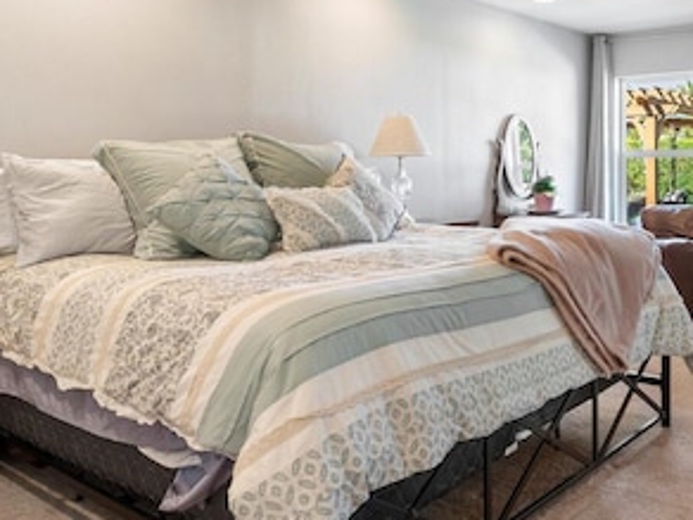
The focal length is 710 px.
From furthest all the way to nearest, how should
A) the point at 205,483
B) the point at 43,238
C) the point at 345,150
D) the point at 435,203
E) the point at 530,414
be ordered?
1. the point at 435,203
2. the point at 345,150
3. the point at 43,238
4. the point at 530,414
5. the point at 205,483

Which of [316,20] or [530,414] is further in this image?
[316,20]

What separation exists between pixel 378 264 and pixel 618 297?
0.92 meters

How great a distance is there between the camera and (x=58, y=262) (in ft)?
9.33

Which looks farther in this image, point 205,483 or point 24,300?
point 24,300

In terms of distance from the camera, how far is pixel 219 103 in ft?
13.5

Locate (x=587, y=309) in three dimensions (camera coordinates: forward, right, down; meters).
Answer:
(2.41, 0.85, 0.18)

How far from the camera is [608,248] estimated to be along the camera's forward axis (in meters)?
2.58

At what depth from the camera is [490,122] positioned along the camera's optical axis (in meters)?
5.89

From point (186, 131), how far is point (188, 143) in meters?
0.47

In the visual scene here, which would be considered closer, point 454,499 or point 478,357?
point 478,357

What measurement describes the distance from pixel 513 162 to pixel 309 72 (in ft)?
7.69

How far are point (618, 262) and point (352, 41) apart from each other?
2798 millimetres

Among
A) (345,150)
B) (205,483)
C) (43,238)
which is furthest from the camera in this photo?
(345,150)

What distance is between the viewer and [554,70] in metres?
6.54

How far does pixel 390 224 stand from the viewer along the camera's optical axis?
3.55 meters

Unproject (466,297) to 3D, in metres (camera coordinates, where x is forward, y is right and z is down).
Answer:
(2.06, 0.36, 0.11)

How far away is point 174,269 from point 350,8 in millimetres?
2844

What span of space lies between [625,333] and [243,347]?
1528 millimetres

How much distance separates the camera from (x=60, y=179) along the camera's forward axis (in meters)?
3.06

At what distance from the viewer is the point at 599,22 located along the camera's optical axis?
6.30m

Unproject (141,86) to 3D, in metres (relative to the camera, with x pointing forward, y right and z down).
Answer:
(3.81, -1.03, -0.91)

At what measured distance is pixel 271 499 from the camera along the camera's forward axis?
1.56m
